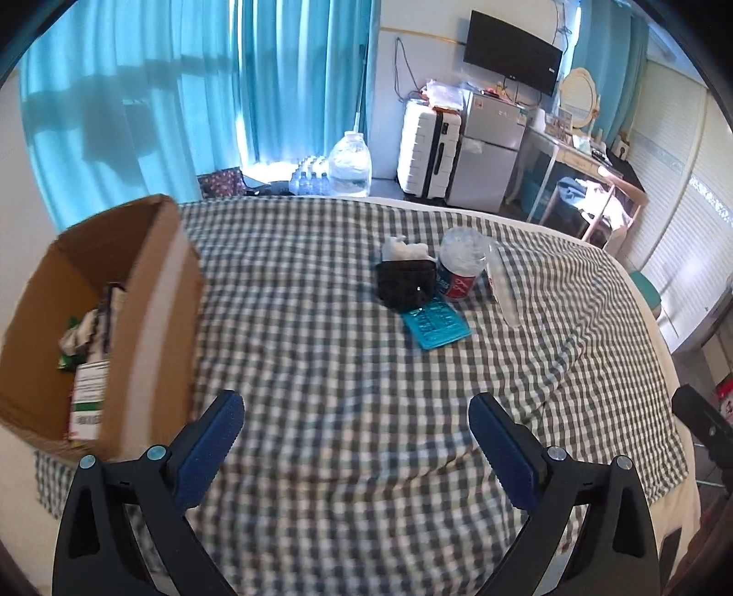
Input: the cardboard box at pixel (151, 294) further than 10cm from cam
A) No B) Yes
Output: B
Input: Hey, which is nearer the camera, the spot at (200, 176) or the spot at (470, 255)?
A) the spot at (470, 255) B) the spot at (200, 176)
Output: A
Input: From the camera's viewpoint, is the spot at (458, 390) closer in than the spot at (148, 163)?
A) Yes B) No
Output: A
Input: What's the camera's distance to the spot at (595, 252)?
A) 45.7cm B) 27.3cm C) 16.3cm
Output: A
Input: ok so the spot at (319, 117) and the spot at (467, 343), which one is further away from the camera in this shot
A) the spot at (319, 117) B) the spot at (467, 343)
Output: A
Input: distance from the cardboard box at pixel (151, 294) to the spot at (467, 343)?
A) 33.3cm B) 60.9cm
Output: A
